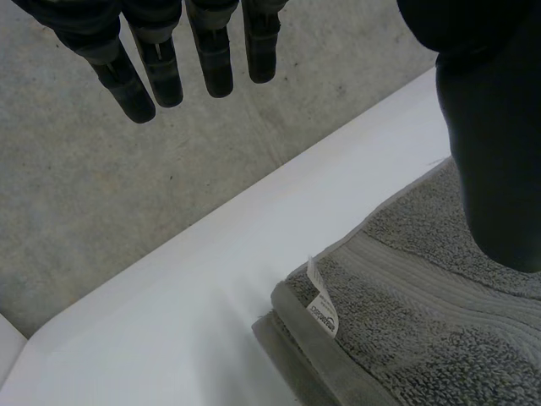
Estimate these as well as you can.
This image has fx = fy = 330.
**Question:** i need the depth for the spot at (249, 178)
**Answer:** The depth is 692 mm.

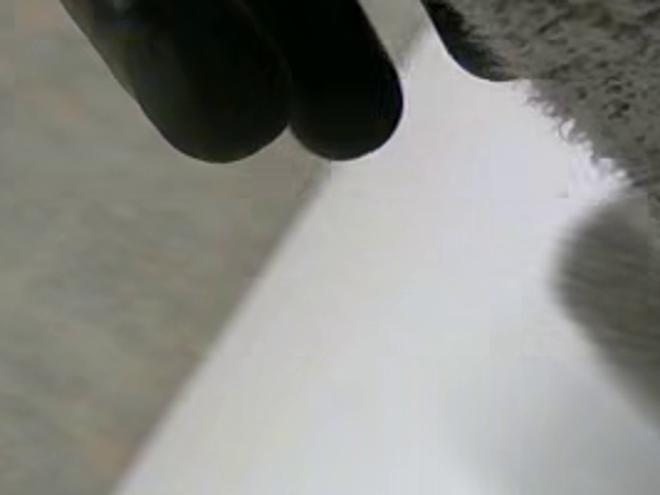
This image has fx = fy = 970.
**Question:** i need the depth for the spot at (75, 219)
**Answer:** The depth is 605 mm.

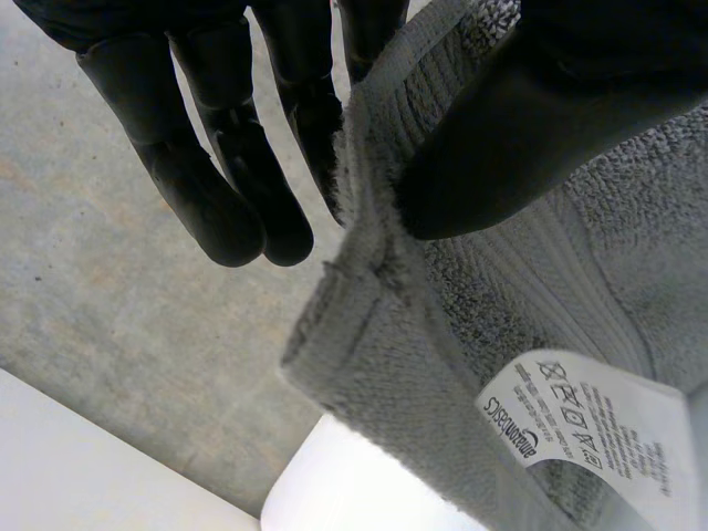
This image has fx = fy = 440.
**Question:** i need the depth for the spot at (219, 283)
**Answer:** The depth is 682 mm.

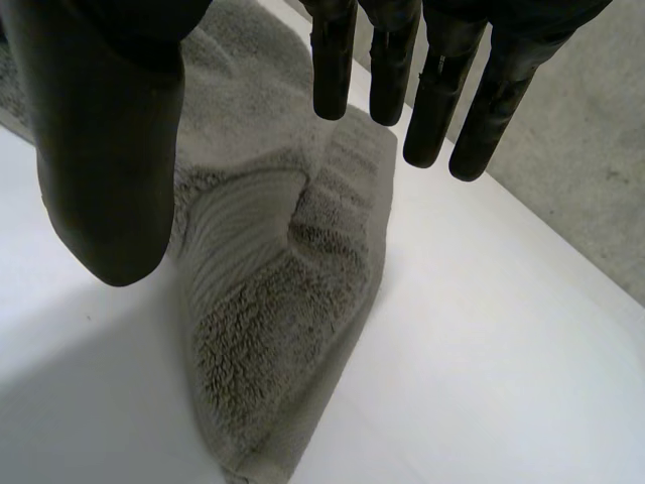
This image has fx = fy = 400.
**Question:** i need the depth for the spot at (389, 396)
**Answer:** The depth is 188 mm.

